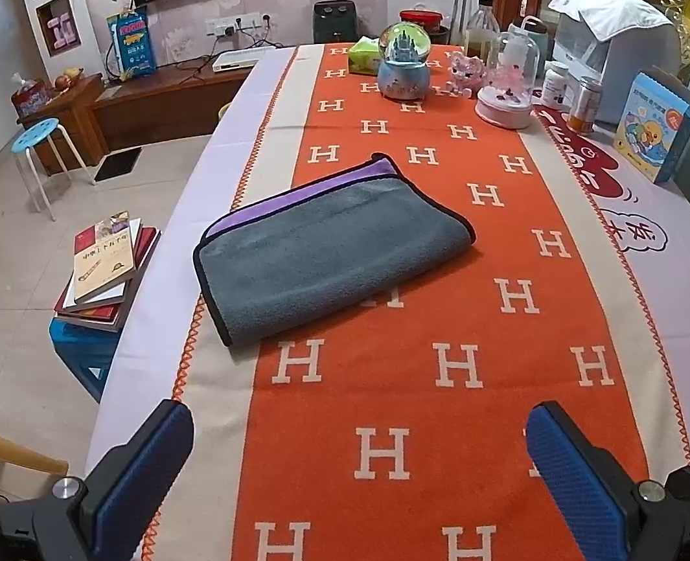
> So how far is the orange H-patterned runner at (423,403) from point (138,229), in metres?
0.729 metres
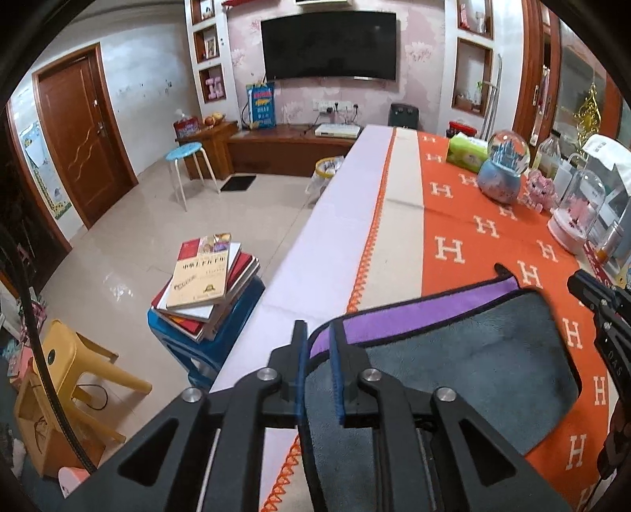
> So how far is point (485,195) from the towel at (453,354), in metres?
0.385 metres
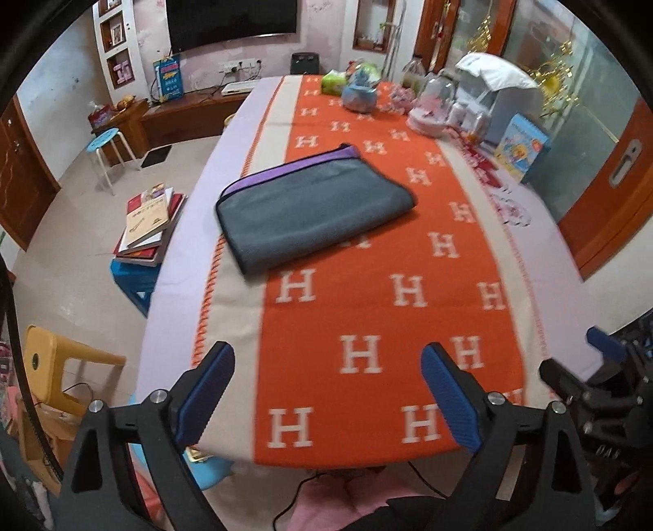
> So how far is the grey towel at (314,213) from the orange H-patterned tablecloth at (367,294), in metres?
0.145 metres
